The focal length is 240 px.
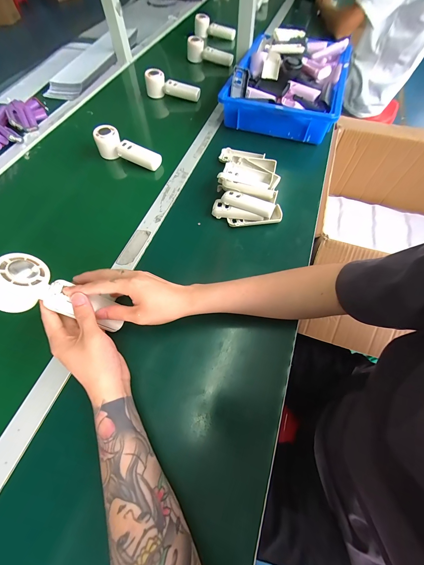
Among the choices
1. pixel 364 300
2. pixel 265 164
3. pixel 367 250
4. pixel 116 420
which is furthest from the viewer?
pixel 265 164

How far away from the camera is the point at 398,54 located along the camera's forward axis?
995 millimetres

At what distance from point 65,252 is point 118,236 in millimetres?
205

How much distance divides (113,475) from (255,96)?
2.565 ft

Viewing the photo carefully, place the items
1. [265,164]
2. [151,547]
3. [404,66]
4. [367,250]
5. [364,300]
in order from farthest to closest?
[404,66] > [265,164] > [367,250] > [364,300] > [151,547]

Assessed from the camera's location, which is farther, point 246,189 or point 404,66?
point 404,66

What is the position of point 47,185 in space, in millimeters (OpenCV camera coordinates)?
(-489, -291, 710)

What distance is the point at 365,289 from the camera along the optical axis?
308 millimetres

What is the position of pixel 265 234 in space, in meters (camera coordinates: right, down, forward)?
(0.105, -0.097, 0.480)

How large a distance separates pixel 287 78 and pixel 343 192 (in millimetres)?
424

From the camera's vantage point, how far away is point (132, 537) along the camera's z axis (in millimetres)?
227

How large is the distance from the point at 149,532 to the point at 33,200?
2.814 ft

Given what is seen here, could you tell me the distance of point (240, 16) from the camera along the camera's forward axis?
2.275 feet

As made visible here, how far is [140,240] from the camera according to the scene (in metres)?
0.47

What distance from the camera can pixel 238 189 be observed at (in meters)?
0.49

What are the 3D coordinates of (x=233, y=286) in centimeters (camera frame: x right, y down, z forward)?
(3.2, 0.5, 35.7)

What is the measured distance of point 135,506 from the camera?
0.24 m

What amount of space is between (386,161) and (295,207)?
450 mm

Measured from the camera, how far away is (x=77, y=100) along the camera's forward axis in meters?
0.69

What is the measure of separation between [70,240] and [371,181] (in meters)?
1.06

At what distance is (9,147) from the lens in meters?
0.61

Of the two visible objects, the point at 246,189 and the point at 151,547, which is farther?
the point at 246,189

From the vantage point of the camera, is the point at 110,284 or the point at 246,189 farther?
the point at 246,189
